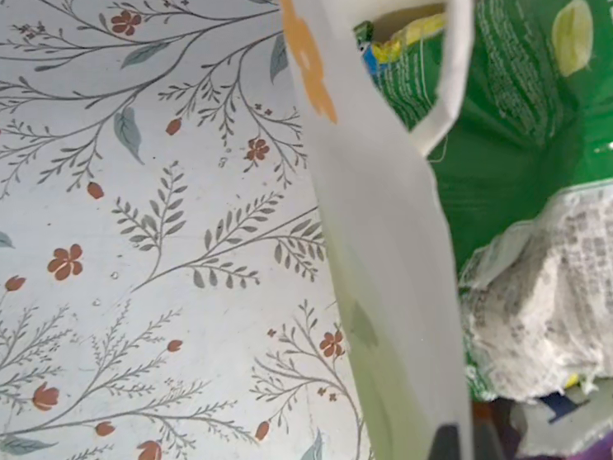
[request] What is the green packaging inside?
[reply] A white bag.
[request] How much distance separates the camera from the point at column 209, row 303? A rough figure will do. Answer in a sentence.
[reply] I'd say 13 in.
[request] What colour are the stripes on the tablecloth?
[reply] It has a floral pattern, not stripes.
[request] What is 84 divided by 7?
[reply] 12
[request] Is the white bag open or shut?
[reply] The white bag is open at the top.
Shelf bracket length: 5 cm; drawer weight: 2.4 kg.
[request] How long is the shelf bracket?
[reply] 5 cm
